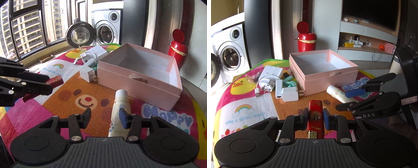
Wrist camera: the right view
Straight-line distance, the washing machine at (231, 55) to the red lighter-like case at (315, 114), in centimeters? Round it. about 164 cm
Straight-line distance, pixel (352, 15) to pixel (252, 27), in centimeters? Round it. about 164 cm
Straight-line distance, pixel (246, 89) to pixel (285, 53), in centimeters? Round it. about 122 cm
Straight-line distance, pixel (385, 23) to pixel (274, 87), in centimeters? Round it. about 264 cm
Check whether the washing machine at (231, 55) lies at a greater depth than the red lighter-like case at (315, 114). yes
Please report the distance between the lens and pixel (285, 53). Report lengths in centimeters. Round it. about 143 cm
